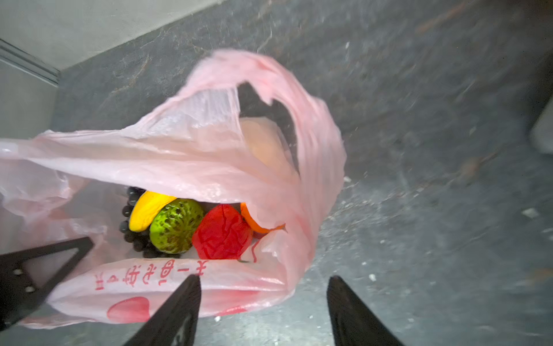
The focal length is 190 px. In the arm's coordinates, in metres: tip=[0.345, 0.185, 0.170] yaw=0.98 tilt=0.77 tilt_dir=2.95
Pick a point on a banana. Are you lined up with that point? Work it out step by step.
Banana: at (150, 210)
Spot straight below the gripper: (309, 245)
Gap right in the image ≈ -0.181 m
Gap up in the image ≈ 0.042 m
Image right, in the arm's axes = (cos(yaw), sin(yaw)) = (cos(0.98), sin(0.98)) = (0.557, 0.830)
Image up, in the arm's axes = (-sin(yaw), cos(yaw)) = (-0.830, 0.557)
Move = gap right × image right + gap up × image up = -0.181 × (0.557, 0.830) + 0.042 × (-0.830, 0.557) = (-0.136, -0.127) m
Target = tip + move = (0.345, 0.185) + (-0.136, -0.127) = (0.209, 0.058) m
Distance to move = √((-0.136)² + (-0.127)²) = 0.186 m
Lined up (within 0.02 m)? 0.186 ≥ 0.02, so no
